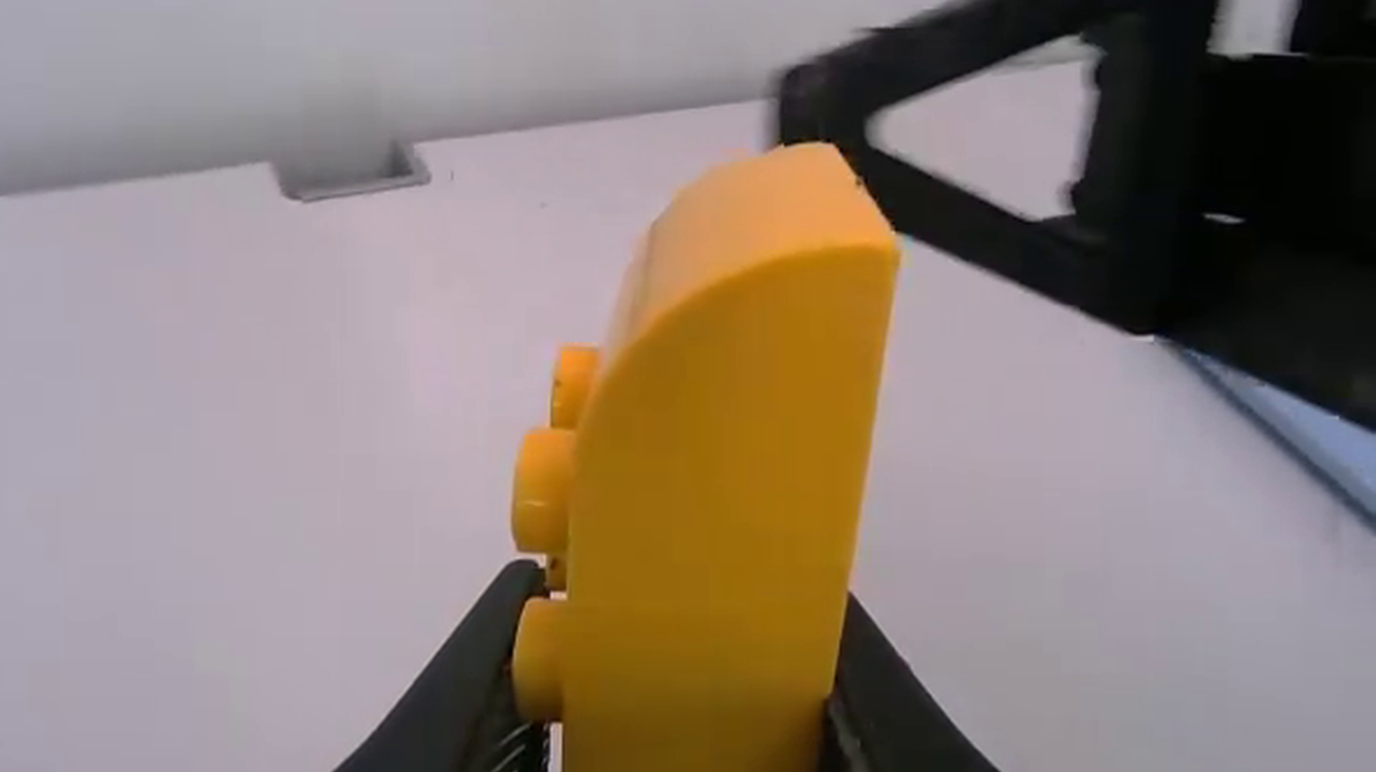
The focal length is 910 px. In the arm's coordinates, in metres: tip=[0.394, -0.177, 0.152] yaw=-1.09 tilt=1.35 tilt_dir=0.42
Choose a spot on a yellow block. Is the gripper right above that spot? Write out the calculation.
Yellow block: at (718, 502)
Where the gripper would land: (660, 604)
Gap right in the image ≈ -0.006 m, after correcting for the viewing angle (in raw pixels, the point is right of the landing spot)
Gap up in the image ≈ -0.015 m, after correcting for the viewing angle (in raw pixels, the point is above the landing spot)
Image right, in the arm's axes = (cos(yaw), sin(yaw)) = (cos(-1.09), sin(-1.09)) = (0.462, -0.887)
Image up, in the arm's axes = (-sin(yaw), cos(yaw)) = (0.887, 0.462)
Move = gap right × image right + gap up × image up = -0.006 × (0.462, -0.887) + (-0.015) × (0.887, 0.462) = (-0.016, -0.002) m
Goal = tip + move = (0.394, -0.177) + (-0.016, -0.002) = (0.378, -0.179) m
Distance to move = √((-0.016)² + (-0.002)²) = 0.016 m
Lined up (within 0.02 m)? 0.016 < 0.02, so yes
